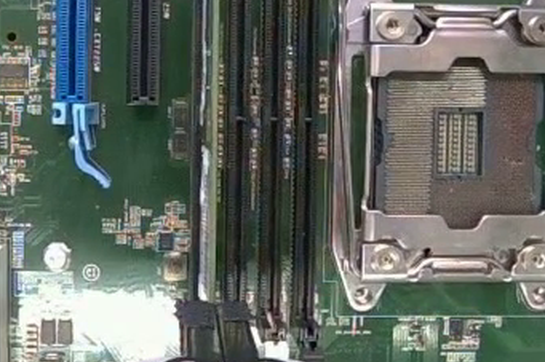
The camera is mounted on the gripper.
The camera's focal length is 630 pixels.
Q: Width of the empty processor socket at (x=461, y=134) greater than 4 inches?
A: No
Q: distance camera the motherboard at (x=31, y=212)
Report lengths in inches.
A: ~7.4 inches
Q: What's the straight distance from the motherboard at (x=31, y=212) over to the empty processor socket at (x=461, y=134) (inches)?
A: ~5.2 inches
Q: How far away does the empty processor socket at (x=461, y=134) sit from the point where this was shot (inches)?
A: ~7.5 inches
